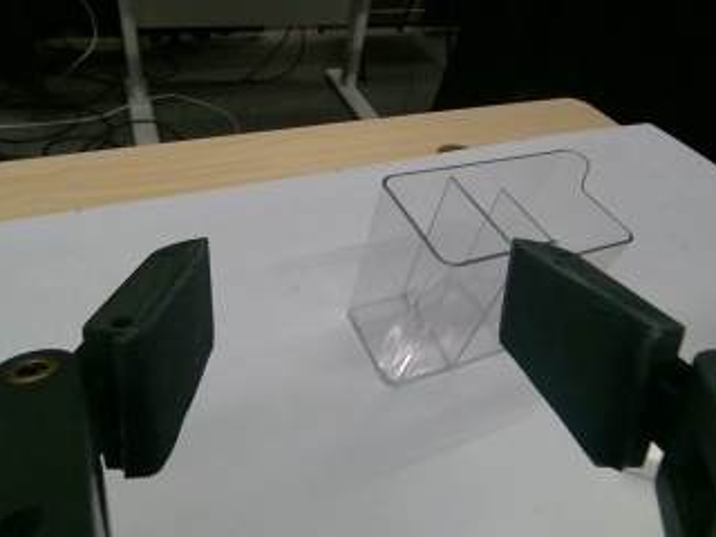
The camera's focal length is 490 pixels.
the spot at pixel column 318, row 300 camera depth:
30.7 centimeters
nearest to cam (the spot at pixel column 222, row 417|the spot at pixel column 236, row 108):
the spot at pixel column 222, row 417
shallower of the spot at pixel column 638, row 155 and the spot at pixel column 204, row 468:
the spot at pixel column 204, row 468
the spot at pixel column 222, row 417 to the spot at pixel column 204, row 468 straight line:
2.7 centimeters
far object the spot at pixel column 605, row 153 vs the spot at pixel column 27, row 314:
the spot at pixel column 605, row 153
